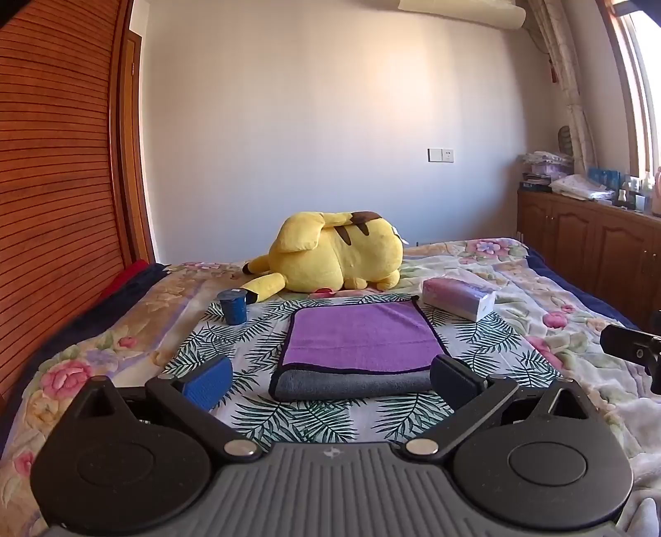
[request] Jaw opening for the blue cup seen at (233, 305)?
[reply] 0.057 metres
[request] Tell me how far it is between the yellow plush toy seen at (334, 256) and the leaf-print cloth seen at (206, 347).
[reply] 0.430 metres
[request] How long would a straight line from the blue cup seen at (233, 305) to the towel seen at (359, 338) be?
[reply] 0.277 metres
